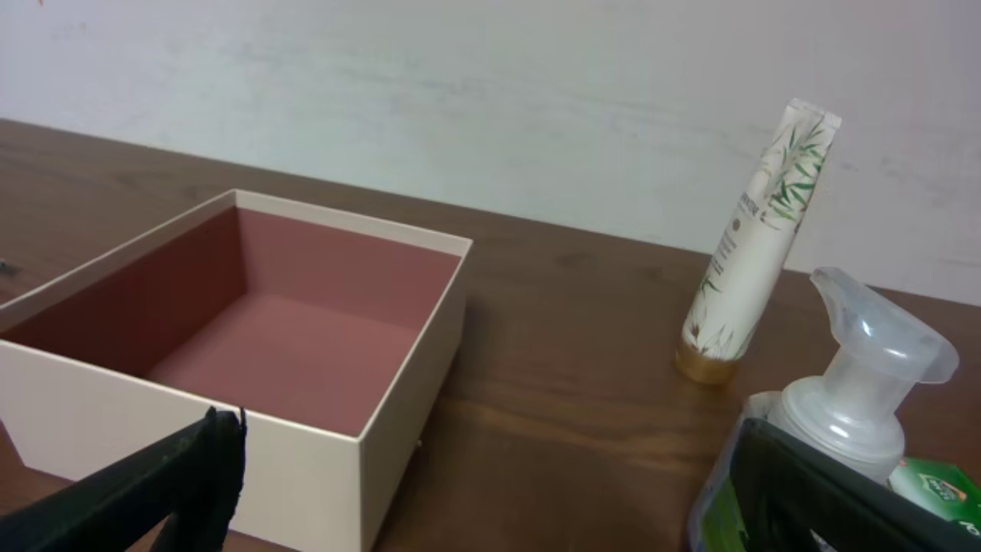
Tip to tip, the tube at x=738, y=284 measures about 20.3 cm.
